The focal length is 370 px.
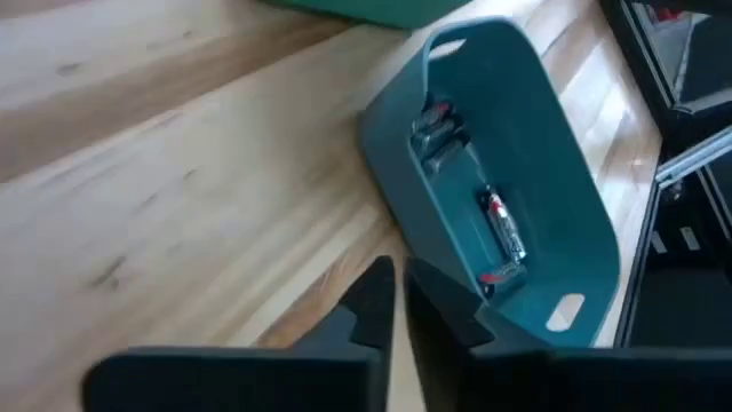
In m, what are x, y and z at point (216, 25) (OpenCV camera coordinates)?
(-0.065, -0.079, 0.158)

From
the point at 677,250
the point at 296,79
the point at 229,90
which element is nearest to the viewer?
the point at 229,90

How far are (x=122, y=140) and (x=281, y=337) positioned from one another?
0.307ft

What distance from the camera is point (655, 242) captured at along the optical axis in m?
0.617

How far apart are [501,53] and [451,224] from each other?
0.323 ft

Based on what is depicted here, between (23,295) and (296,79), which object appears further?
(296,79)

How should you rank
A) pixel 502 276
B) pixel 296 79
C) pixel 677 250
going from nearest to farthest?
pixel 296 79
pixel 502 276
pixel 677 250

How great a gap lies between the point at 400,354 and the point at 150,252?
120 mm

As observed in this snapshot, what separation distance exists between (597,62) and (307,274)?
0.456 metres

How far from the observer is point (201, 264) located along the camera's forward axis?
0.448ft

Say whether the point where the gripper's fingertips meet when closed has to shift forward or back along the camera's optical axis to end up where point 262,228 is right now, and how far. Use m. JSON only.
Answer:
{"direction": "forward", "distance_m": 0.043}

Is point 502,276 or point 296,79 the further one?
point 502,276

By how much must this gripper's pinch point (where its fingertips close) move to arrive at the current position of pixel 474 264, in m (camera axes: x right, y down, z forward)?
(0.053, 0.014, 0.113)

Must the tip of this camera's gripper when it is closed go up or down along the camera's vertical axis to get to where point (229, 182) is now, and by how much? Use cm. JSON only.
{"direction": "up", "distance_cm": 3.0}

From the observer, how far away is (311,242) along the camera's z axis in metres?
0.165

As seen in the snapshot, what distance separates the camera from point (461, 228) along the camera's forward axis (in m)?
0.222

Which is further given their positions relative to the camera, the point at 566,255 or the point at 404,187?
the point at 566,255

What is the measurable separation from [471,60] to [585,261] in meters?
0.135

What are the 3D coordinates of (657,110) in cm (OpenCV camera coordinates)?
(41.3, -14.2, 52.4)

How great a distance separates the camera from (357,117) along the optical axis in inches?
7.68

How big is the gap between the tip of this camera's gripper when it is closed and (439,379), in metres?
0.040

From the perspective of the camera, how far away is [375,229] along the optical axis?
18.8cm

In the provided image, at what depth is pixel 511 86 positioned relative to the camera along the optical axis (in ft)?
0.690

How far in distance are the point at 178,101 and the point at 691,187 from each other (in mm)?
696

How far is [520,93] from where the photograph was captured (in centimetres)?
21.0

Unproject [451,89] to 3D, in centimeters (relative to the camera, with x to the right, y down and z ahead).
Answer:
(5.0, -7.2, 22.3)

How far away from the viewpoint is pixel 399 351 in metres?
0.181
